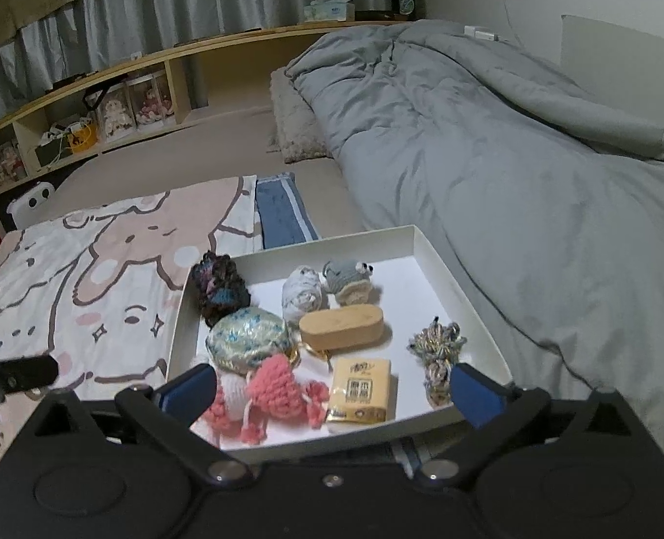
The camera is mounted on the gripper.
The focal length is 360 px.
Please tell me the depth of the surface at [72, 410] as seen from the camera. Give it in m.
I'd say 0.064 metres.

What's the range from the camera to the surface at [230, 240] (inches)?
Depth: 22.7 inches.

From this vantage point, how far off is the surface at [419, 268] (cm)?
Estimated at 49.2 centimetres.

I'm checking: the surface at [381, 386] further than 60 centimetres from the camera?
No

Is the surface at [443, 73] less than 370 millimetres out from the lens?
No

